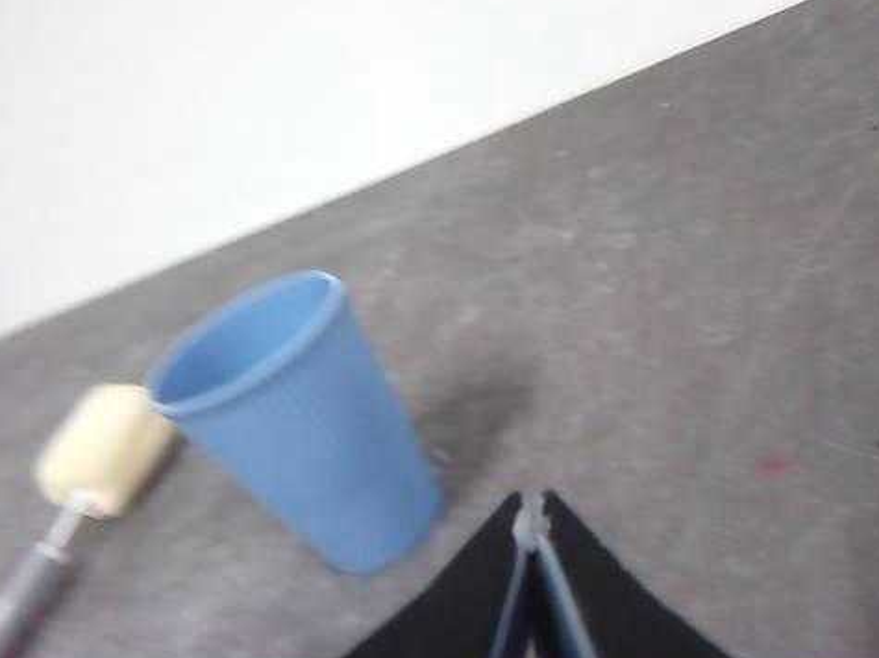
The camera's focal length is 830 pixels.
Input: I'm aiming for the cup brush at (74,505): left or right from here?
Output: From what I can see, left.
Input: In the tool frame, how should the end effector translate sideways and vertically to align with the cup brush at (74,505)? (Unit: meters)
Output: The gripper should go 0.259 m left and 0.181 m down.
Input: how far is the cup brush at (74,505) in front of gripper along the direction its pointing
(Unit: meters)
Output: 0.297 m along the approach axis.
